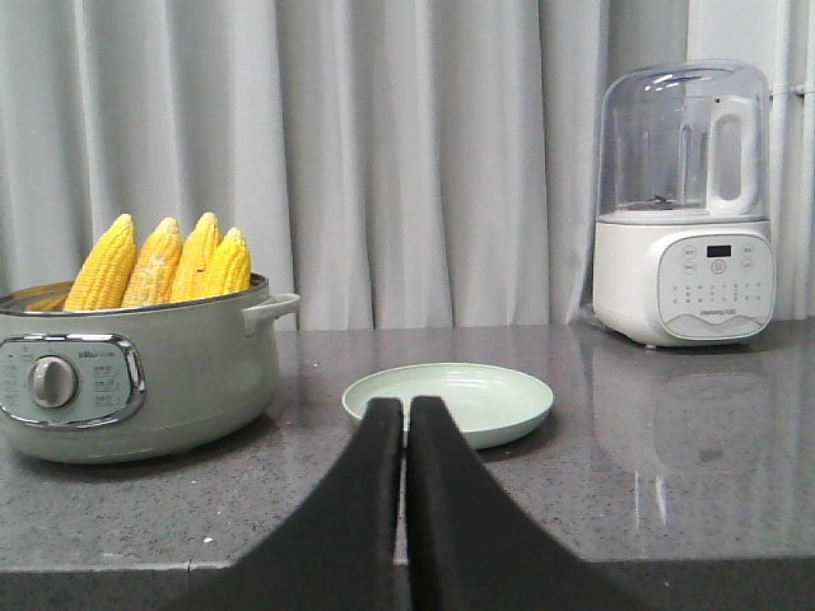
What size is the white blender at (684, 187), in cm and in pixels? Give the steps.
Real size ~ 35.4 cm
Edges: (684, 63), (684, 345)
Size in pixels = 345 - 63 = 282 px
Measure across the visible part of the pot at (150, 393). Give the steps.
Real size ~ 12.0 cm
Edges: (147, 307), (153, 456)
Size in pixels = sqrt((153 - 147)**2 + (456 - 307)**2) = 149 px
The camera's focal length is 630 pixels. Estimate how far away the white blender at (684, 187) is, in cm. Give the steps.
Distance = focal length * real size / size in pixels = 630 * 35.4 / 282 = 79.1 cm
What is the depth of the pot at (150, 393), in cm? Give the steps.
Distance = focal length * real size / size in pixels = 630 * 12.0 / 149 = 50.7 cm
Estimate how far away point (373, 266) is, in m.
1.01
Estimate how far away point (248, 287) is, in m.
0.64
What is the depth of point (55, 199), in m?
1.00
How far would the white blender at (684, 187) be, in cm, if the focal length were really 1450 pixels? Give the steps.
Distance = focal length * real size / size in pixels = 1450 * 35.4 / 282 = 182.0 cm
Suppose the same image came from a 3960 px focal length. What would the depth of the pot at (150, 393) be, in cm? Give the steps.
Distance = focal length * real size / size in pixels = 3960 * 12.0 / 149 = 318.9 cm
